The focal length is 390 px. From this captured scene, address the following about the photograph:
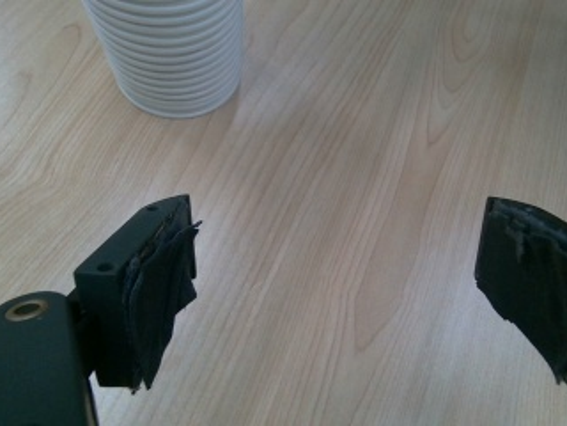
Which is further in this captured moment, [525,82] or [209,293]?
[525,82]

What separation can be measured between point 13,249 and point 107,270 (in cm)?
14.9

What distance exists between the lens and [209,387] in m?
0.168

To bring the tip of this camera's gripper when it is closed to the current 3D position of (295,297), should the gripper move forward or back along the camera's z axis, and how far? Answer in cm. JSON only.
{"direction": "forward", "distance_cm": 7.5}

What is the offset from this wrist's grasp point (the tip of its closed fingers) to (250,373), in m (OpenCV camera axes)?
(-0.029, 0.069, 0.061)

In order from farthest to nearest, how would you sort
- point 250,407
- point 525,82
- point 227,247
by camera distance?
point 525,82 > point 227,247 > point 250,407

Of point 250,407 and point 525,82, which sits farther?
point 525,82

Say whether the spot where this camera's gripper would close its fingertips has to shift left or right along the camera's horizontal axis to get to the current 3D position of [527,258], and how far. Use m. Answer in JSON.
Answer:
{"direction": "right", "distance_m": 0.039}

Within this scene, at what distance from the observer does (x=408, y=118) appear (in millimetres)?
234

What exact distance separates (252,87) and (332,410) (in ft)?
0.582

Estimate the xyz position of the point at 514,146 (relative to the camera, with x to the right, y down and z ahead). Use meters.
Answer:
(0.145, -0.042, 0.235)

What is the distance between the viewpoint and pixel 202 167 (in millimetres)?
206

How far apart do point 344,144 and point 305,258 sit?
0.072 m

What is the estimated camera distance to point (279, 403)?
0.168m

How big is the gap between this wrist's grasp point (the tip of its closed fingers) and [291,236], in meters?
0.088

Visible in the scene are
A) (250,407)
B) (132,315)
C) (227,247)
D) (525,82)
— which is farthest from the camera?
(525,82)

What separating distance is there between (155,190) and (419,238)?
0.463 feet

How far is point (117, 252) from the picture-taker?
0.229 feet

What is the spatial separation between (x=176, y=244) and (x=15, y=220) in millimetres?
147

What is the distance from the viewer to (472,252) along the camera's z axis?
0.205 m

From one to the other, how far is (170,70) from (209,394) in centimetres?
14.8

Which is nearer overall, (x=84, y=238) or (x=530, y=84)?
(x=84, y=238)

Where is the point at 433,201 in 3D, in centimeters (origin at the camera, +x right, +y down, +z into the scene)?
(8.5, -0.7, 21.4)

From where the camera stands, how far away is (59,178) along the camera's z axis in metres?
0.196

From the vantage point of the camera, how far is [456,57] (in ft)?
0.845

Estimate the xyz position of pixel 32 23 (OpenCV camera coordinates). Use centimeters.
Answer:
(-14.6, -11.0, 22.9)

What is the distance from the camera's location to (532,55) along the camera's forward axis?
26.7cm
